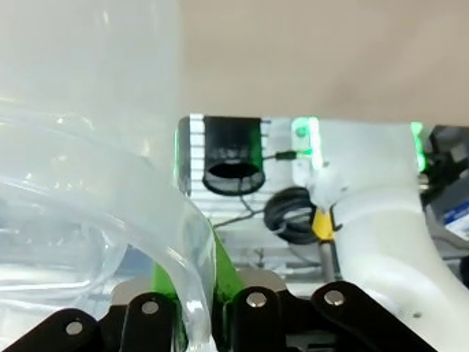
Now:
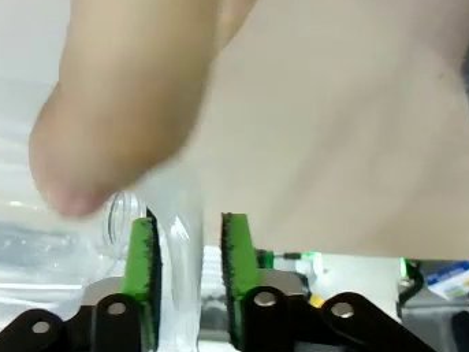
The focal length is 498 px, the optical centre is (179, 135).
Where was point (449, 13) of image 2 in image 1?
out of view
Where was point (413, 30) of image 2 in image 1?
out of view
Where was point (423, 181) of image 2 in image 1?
out of view
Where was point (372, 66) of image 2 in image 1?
out of view
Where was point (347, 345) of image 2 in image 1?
on the gripper
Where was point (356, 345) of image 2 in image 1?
on the gripper
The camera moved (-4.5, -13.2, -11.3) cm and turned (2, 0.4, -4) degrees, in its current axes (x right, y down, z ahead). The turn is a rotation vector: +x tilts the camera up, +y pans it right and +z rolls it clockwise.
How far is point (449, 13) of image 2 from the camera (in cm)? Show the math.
Same point in image 1: out of view, so can't triangulate
Estimated depth ≈ 29.9 cm
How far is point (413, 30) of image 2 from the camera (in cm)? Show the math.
Same point in image 1: out of view, so can't triangulate
Estimated depth ≈ 31.4 cm
